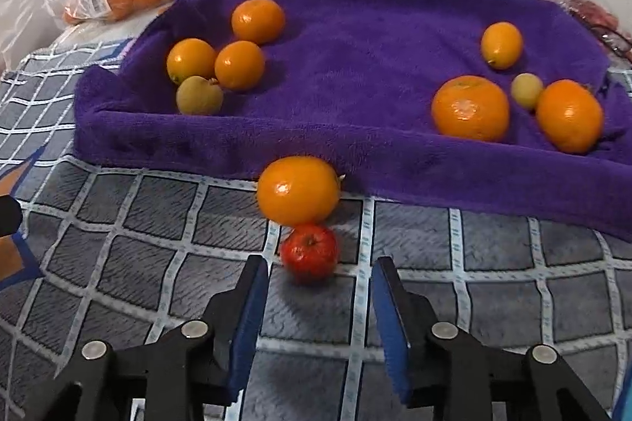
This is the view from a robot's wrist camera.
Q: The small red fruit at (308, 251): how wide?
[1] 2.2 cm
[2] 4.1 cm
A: 1
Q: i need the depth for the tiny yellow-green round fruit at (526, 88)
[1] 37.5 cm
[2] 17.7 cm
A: 2
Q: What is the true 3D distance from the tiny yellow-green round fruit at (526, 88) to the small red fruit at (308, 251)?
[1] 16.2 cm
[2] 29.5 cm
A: 1
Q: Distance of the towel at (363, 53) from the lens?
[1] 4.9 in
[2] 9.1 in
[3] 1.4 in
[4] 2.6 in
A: 2
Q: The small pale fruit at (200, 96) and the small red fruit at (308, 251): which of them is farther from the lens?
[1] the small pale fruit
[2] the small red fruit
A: 1
